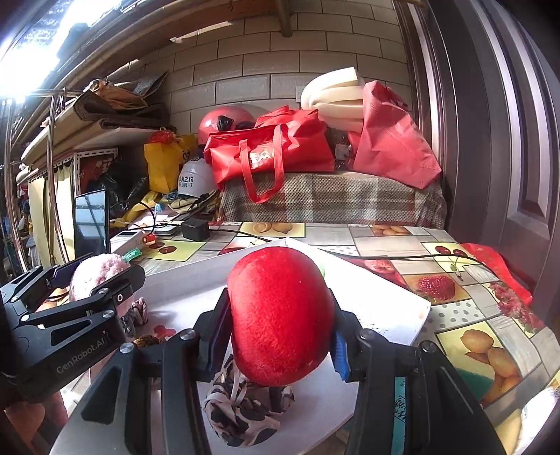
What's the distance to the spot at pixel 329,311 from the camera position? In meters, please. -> I'd say 0.088m.
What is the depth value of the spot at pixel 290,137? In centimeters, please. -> The depth is 57.6cm.
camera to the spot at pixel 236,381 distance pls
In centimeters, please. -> It's roughly 12.0cm from the lens.
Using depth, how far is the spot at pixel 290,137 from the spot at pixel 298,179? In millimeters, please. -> Close to 127mm.
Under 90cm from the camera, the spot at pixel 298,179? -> Yes.
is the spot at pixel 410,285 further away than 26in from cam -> No.
